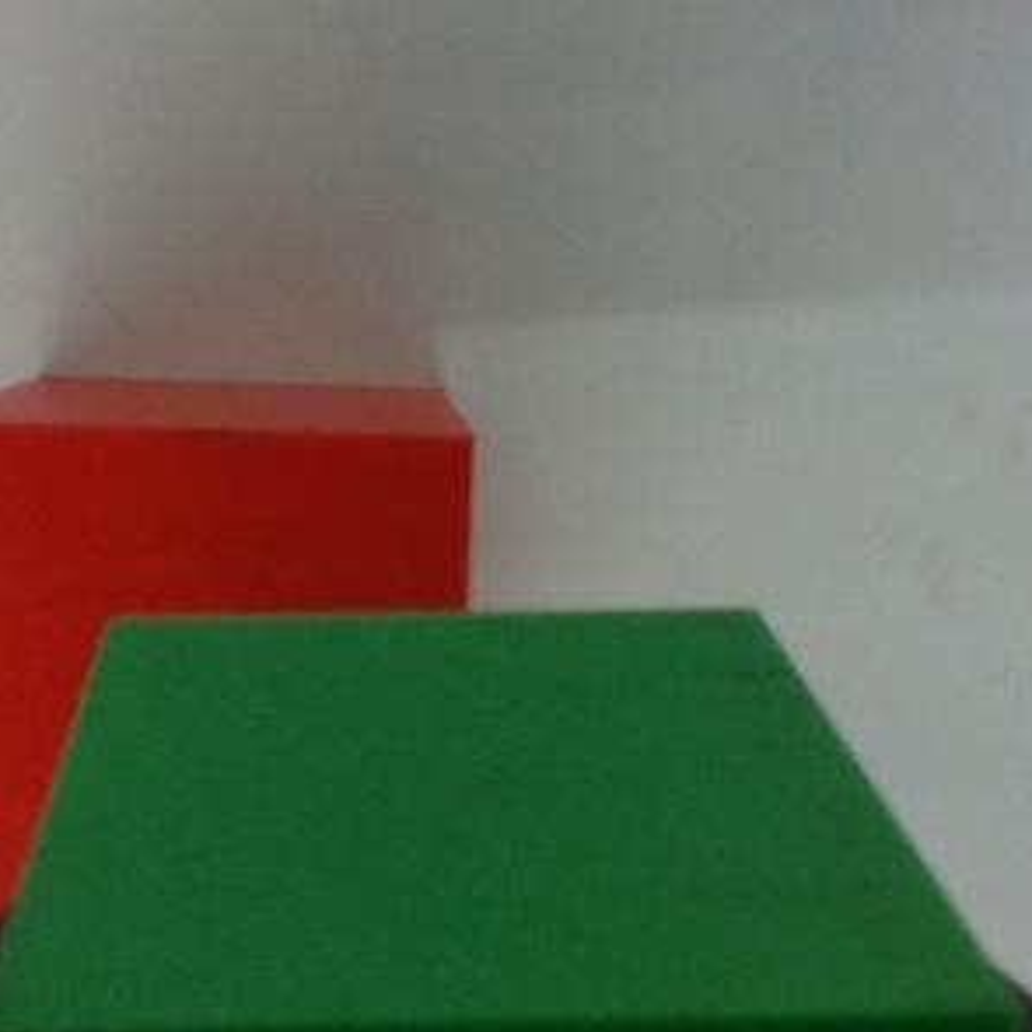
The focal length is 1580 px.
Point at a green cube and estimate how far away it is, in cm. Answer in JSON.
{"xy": [495, 974], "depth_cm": 8.2}
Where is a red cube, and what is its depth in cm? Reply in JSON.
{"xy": [152, 495], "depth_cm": 14.9}
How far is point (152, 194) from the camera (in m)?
0.182
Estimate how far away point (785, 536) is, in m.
0.194
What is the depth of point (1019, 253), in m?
0.186
